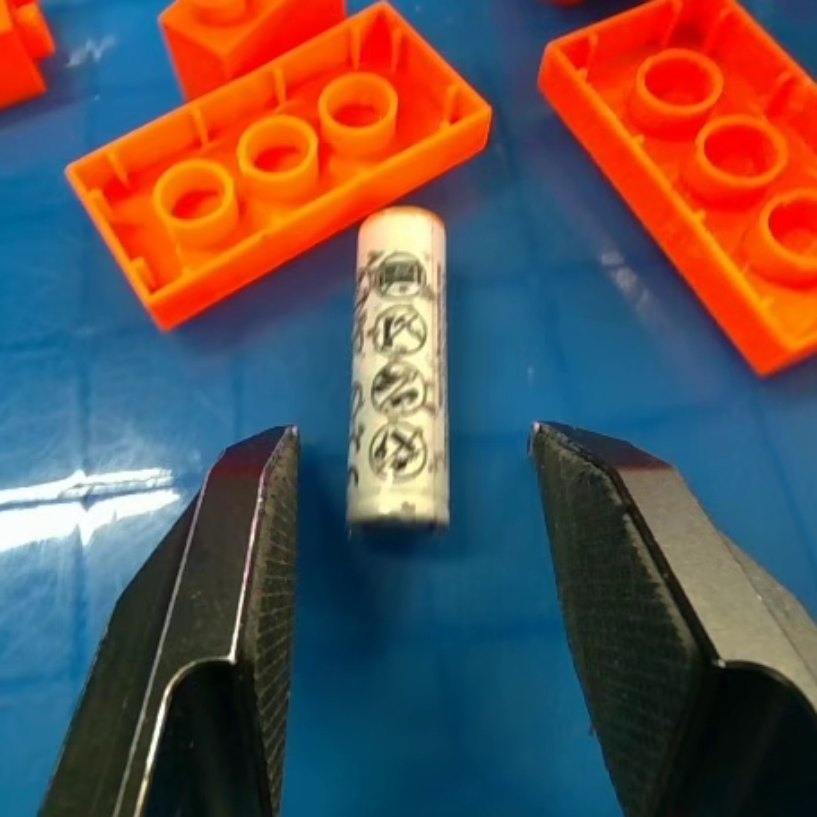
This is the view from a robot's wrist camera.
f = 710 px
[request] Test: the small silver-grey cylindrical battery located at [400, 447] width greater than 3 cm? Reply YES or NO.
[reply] NO
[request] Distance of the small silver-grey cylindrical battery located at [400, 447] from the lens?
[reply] 3.9 in
